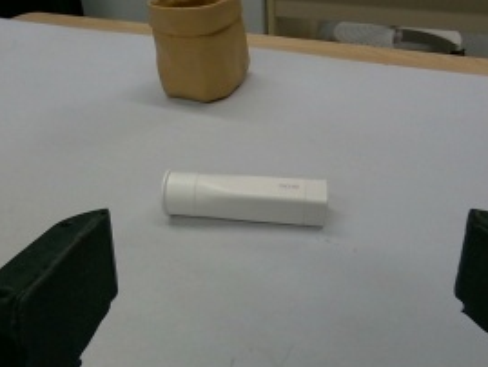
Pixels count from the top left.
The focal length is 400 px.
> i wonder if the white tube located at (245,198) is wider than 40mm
No.
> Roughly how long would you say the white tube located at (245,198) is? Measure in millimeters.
About 87mm.
